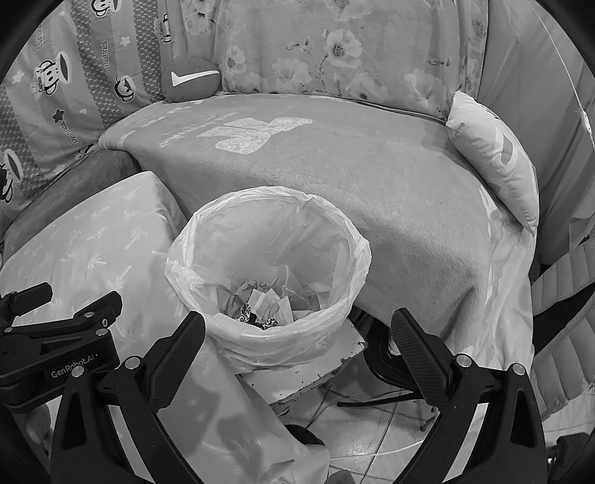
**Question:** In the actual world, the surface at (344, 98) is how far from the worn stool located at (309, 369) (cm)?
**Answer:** 97.5

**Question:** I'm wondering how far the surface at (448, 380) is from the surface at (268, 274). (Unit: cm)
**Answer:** 43.5

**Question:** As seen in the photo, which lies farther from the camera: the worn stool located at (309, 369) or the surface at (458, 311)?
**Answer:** worn stool located at (309, 369)

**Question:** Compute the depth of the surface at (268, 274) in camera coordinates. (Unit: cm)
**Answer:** 47.7

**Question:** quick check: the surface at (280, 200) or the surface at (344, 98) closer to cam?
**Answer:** surface at (280, 200)

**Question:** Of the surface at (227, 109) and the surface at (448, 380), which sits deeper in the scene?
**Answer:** surface at (227, 109)

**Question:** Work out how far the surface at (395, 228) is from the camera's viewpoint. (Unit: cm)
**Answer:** 30.2

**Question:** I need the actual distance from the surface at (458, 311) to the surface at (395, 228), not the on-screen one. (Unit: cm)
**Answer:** 17.3

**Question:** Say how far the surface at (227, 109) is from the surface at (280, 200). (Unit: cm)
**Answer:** 59.4

